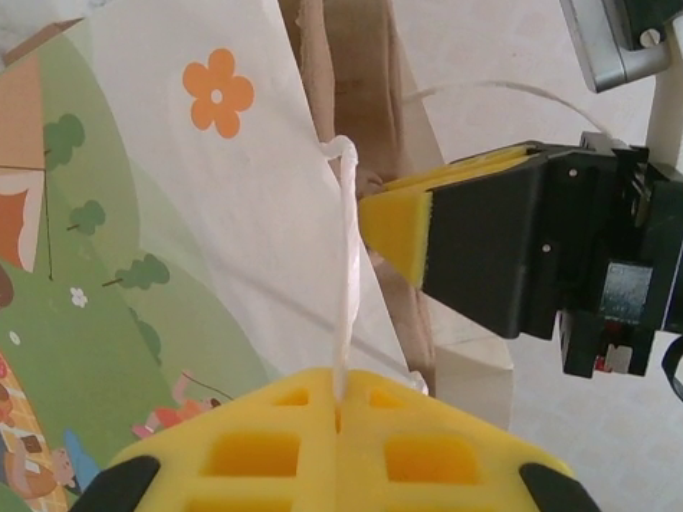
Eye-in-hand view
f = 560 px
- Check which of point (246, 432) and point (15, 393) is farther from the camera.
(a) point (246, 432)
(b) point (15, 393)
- (b)
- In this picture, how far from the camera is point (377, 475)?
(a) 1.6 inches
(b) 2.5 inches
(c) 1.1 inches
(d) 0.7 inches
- (b)
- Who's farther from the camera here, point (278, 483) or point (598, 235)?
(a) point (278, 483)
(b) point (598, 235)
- (b)
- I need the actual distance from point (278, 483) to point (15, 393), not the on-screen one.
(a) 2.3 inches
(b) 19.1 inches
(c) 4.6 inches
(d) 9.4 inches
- (d)
